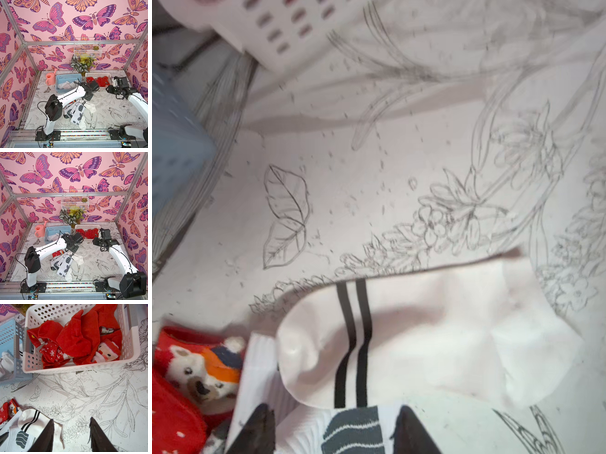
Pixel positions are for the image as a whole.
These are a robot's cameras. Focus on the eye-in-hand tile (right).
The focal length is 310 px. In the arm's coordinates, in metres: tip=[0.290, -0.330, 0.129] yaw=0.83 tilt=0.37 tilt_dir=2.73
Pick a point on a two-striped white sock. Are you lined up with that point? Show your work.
Two-striped white sock: at (433, 340)
Spot straight below the gripper: (356, 305)
Offset right in the picture ≈ 0.052 m
Offset up in the picture ≈ -0.021 m
Picture right, in the arm's axes = (cos(yaw), sin(yaw)) = (cos(0.83), sin(0.83)) = (0.675, 0.738)
Picture up, in the arm's axes = (-sin(yaw), cos(yaw)) = (-0.738, 0.675)
Move = offset right · picture right + offset up · picture up = 0.052 · (0.675, 0.738) + (-0.021) · (-0.738, 0.675) = (0.051, 0.024) m
New position = tip + move = (0.290, -0.330) + (0.051, 0.024) = (0.341, -0.306) m
Length of the move = √(0.051² + 0.024²) = 0.056 m
Lined up (within 0.02 m)? 0.056 ≥ 0.02, so no
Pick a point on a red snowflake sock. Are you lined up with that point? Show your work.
Red snowflake sock: at (160, 430)
Spot straight below the gripper: (356, 305)
Offset right in the picture ≈ -0.136 m
Offset up in the picture ≈ -0.085 m
Picture right, in the arm's axes = (cos(yaw), sin(yaw)) = (cos(0.83), sin(0.83)) = (0.675, 0.738)
Picture up, in the arm's axes = (-sin(yaw), cos(yaw)) = (-0.738, 0.675)
Move = offset right · picture right + offset up · picture up = -0.136 · (0.675, 0.738) + (-0.085) · (-0.738, 0.675) = (-0.029, -0.158) m
New position = tip + move = (0.290, -0.330) + (-0.029, -0.158) = (0.261, -0.488) m
Length of the move = √((-0.029)² + (-0.158)²) = 0.161 m
Lined up (within 0.02 m)? 0.161 ≥ 0.02, so no
